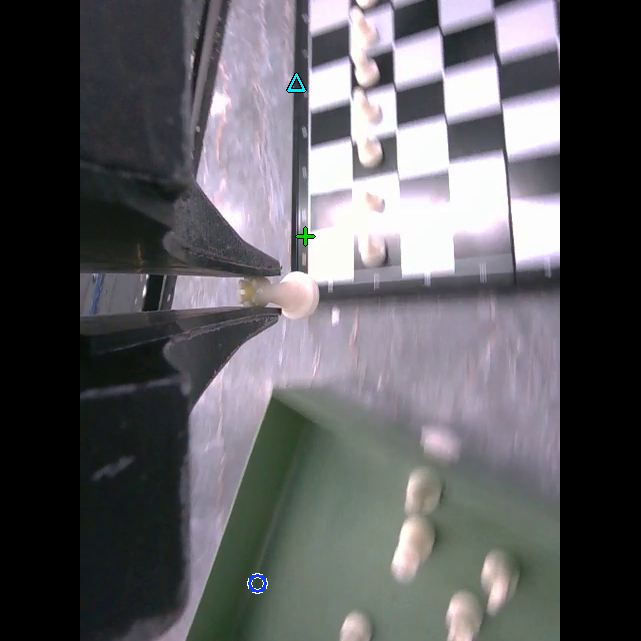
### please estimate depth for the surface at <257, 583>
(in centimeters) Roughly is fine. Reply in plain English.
About 30 cm.

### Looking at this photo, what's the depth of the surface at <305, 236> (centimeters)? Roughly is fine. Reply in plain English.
Maybe 30 cm.

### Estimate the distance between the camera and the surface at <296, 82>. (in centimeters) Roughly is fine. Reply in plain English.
That's 31 cm.

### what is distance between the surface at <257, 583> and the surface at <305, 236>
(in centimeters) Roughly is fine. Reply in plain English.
I'd say 24 cm.

